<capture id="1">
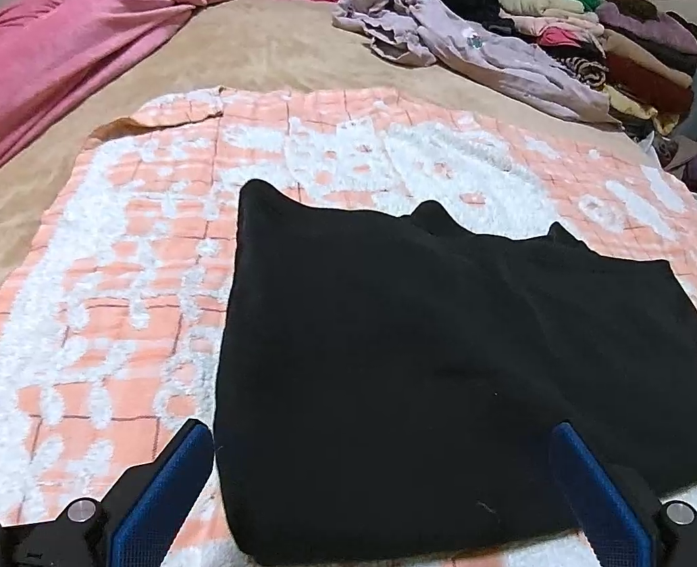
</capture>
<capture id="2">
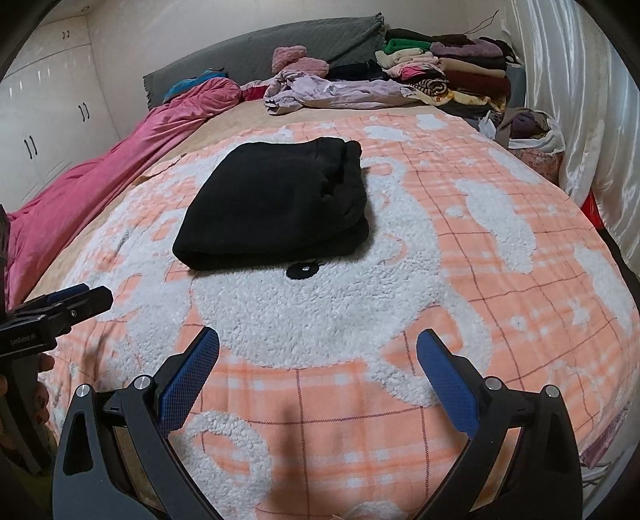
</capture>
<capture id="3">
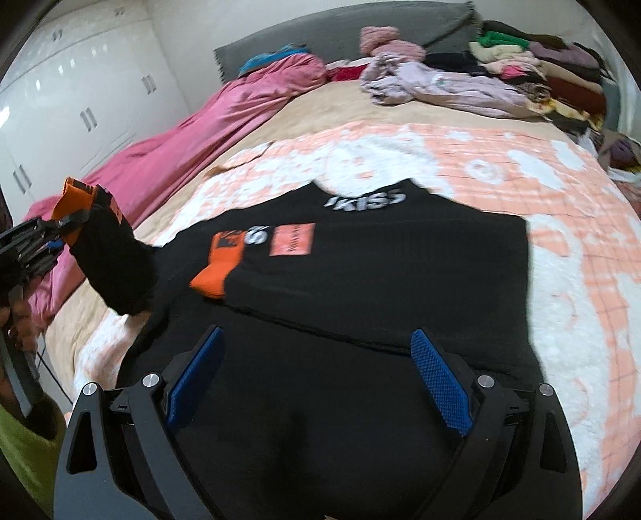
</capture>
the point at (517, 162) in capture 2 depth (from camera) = 337mm
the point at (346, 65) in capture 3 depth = 1196mm
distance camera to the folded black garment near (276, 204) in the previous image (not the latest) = 225mm
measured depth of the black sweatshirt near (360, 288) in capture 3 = 204mm
